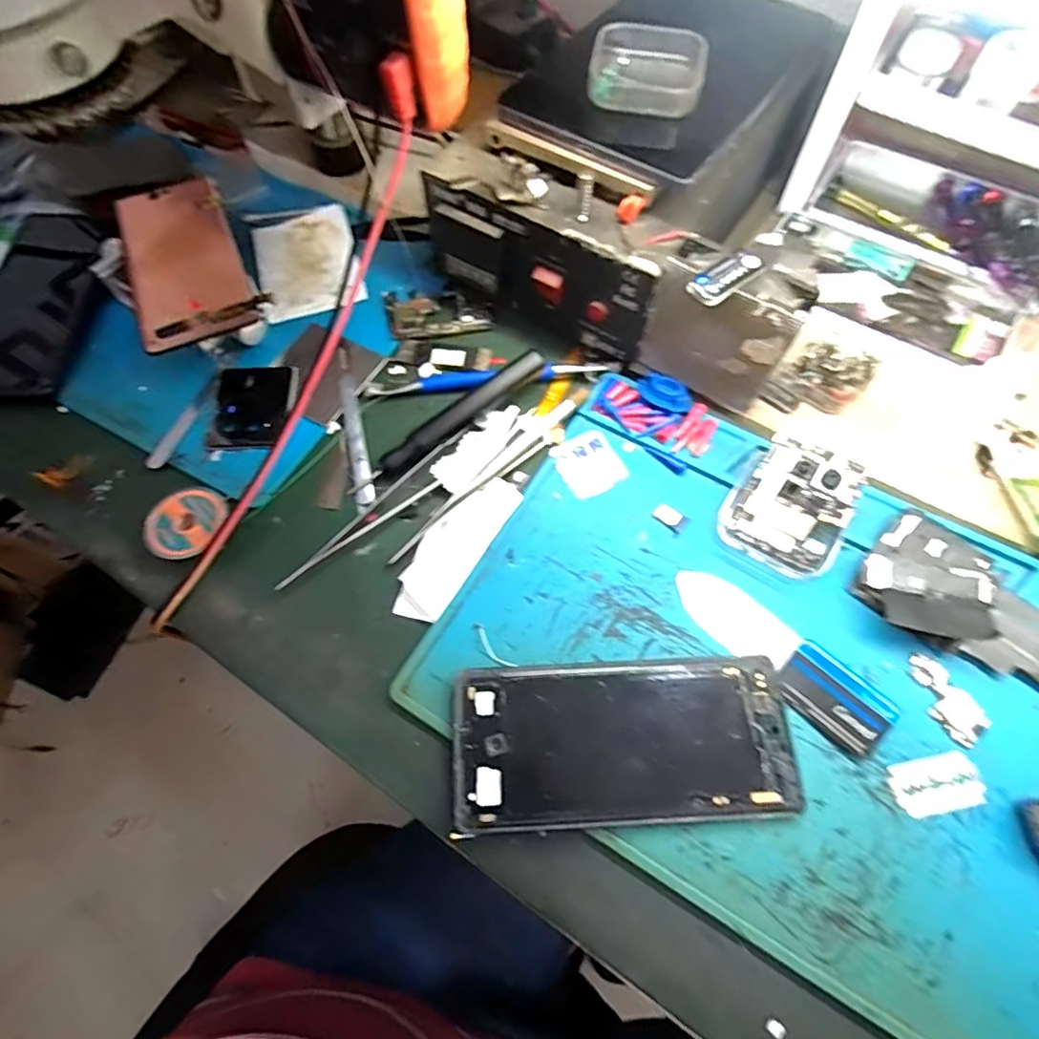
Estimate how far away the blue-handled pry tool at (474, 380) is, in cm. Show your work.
Edges: (362, 392), (616, 363)
Actual span across the view ≈ 17.0 cm
Span in pixels = sqrt((616 - 362)^2 + (392 - 363)^2) = 256 px
Focal length ≈ 560 px
Depth = focal length * actual span / span in pixels = 560 * 17.0 / 256 = 37.2 cm
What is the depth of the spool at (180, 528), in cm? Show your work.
Edges: (143, 520), (225, 519)
Actual span across the view ≈ 4.8 cm
Span in pixels = sqrt((225 - 143)^2 + (520 - 519)^2) = 82 px
Depth = focal length * actual span / span in pixels = 560 * 4.8 / 82 = 32.8 cm
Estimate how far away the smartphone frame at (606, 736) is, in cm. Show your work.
Edges: (451, 755), (790, 731)
Actual span across the view ≈ 16.8 cm
Span in pixels = sqrt((790 - 451)^2 + (755 - 731)^2) = 340 px
Depth = focal length * actual span / span in pixels = 560 * 16.8 / 340 = 27.7 cm
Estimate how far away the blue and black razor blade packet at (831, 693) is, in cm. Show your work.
Edges: (786, 661), (883, 738)
Actual span across the view ≈ 6.3 cm
Span in pixels = sqrt((883 - 786)^2 + (738 - 661)^2) = 124 px
Depth = focal length * actual span / span in pixels = 560 * 6.3 / 124 = 28.5 cm
